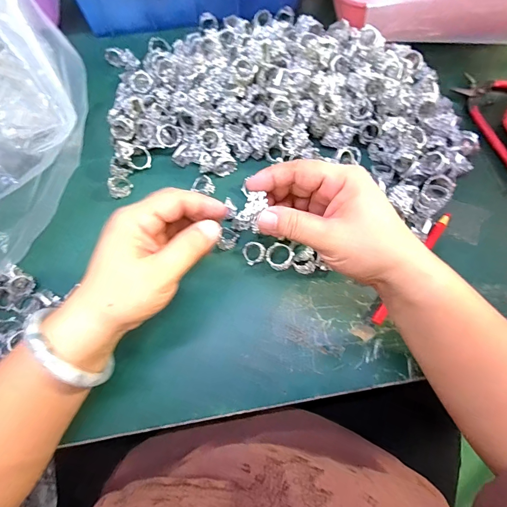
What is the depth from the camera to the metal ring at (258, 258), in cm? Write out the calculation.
Edges: (252, 241), (252, 265)
Actual size across the view ≈ 2.5 cm
Apparent size = 265 - 241 = 24 px
Focal length ≈ 330 px
Distance = focal length × actual size / apparent size = 330 × 2.5 / 24 = 34.4 cm
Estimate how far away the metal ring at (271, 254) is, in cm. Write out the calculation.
Edges: (265, 256), (294, 256)
Actual size across the view ≈ 2.9 cm
Apparent size = 294 - 265 = 29 px
Distance = focal length × actual size / apparent size = 330 × 2.9 / 29 = 33.0 cm
